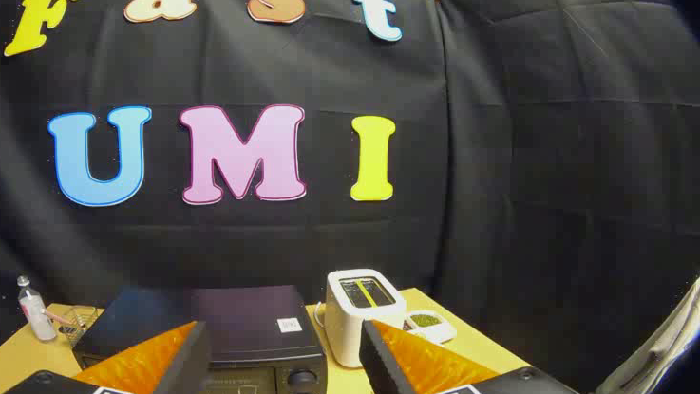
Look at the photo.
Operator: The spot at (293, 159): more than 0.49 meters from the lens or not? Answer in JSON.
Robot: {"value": true}
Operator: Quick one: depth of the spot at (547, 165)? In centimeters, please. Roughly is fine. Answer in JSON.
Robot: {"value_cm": 91}
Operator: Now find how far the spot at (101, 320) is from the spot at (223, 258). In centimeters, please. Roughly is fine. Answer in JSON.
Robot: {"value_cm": 52}
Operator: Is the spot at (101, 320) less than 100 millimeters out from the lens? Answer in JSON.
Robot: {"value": false}
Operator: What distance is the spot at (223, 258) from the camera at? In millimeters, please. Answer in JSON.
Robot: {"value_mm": 825}
